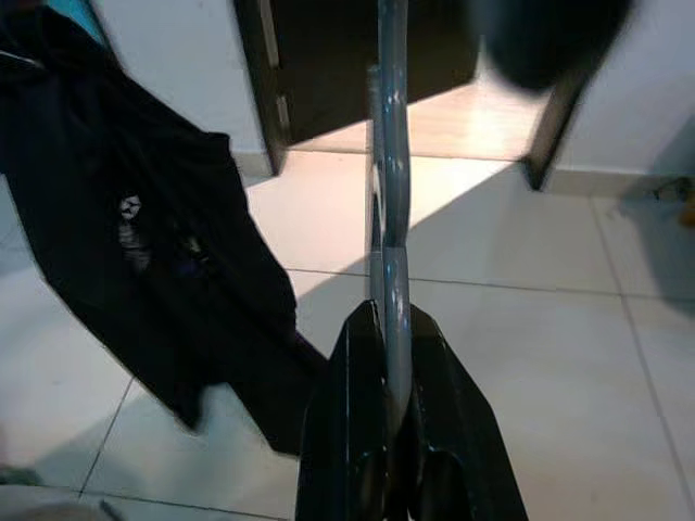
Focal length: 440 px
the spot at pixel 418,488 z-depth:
71 millimeters
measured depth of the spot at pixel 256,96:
1106 millimeters
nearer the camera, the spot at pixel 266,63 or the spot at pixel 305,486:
The spot at pixel 305,486
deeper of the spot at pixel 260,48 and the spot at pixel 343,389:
The spot at pixel 260,48
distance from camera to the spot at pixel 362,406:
67 millimeters
